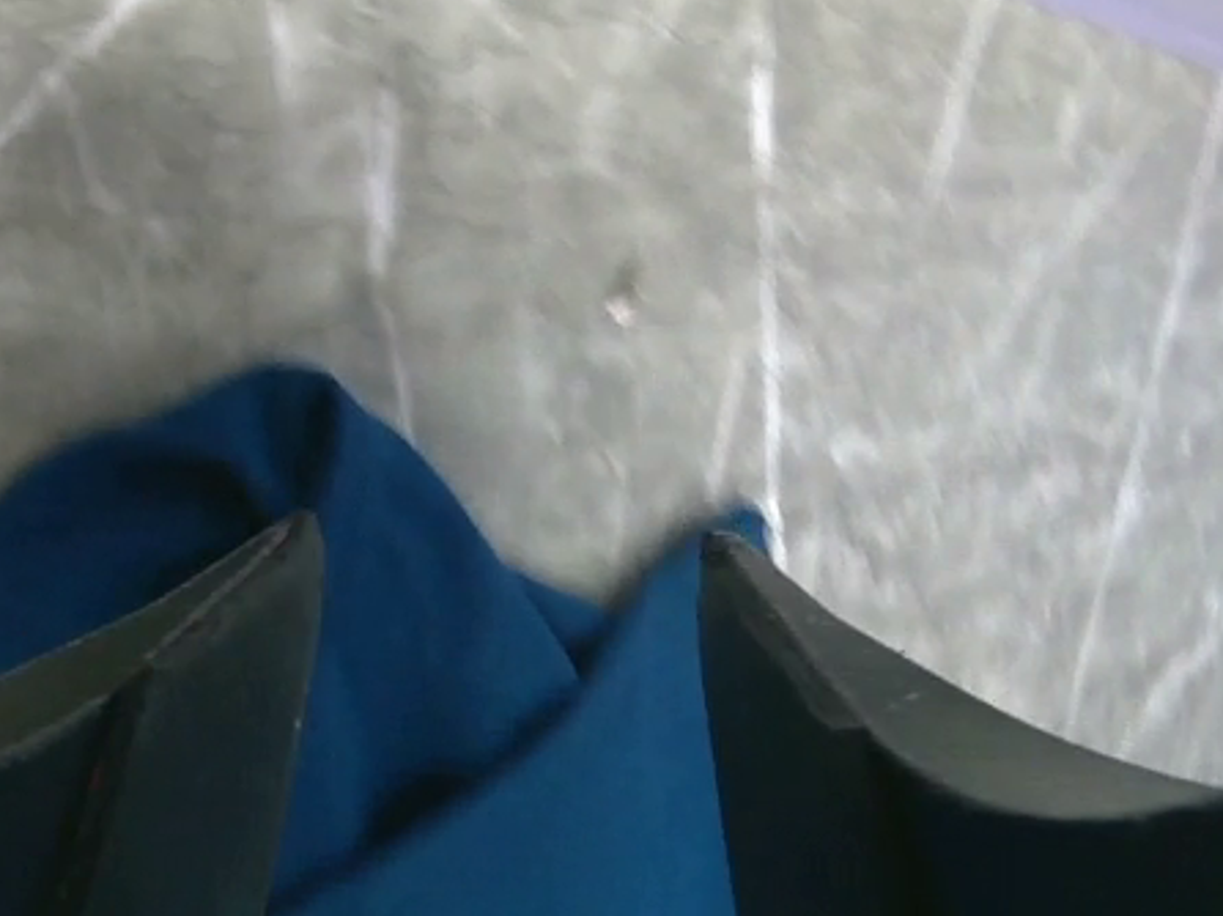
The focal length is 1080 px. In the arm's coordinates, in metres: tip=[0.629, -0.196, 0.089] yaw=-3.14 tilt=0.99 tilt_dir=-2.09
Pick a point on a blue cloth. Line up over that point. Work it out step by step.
Blue cloth: pixel (503, 884)
Where the gripper would land: (352, 508)
Offset right in the image ≈ 0.037 m
Offset up in the image ≈ -0.082 m
Image right, in the arm's axes = (cos(yaw), sin(yaw)) = (cos(-3.14), sin(-3.14)) = (-1.000, -0.002)
Image up, in the arm's axes = (-sin(yaw), cos(yaw)) = (0.002, -1.000)
Move = offset right × image right + offset up × image up = 0.037 × (-1.000, -0.002) + (-0.082) × (0.002, -1.000) = (-0.037, 0.082) m
New position = tip + move = (0.629, -0.196) + (-0.037, 0.082) = (0.592, -0.114) m
Distance to move = √((-0.037)² + 0.082²) = 0.090 m
Lined up already (within 0.02 m)? 0.090 ≥ 0.02, so no
